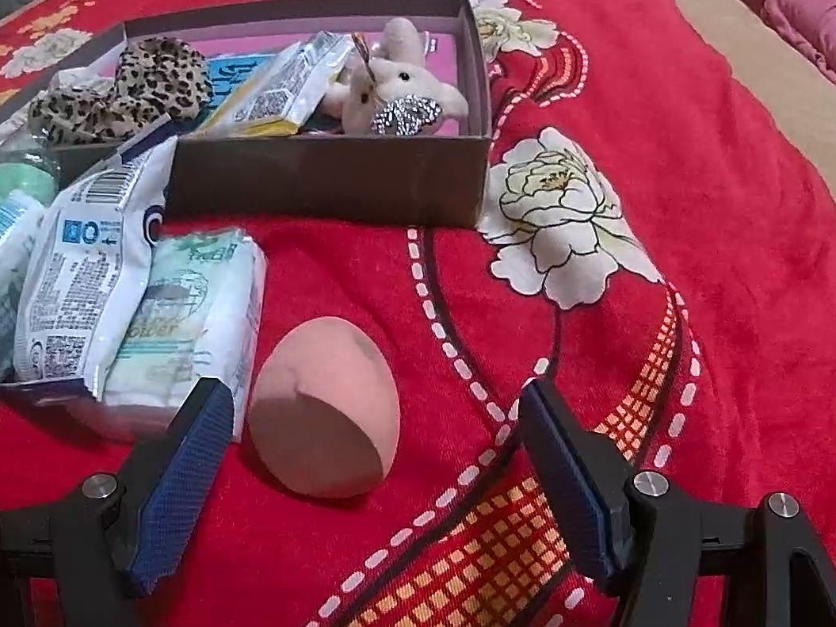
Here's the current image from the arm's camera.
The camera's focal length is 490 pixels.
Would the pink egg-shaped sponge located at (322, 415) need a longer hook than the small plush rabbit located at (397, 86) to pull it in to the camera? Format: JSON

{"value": "no"}

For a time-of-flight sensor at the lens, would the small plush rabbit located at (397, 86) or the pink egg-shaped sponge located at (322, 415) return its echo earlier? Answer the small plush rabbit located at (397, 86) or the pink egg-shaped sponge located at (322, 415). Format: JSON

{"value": "the pink egg-shaped sponge"}

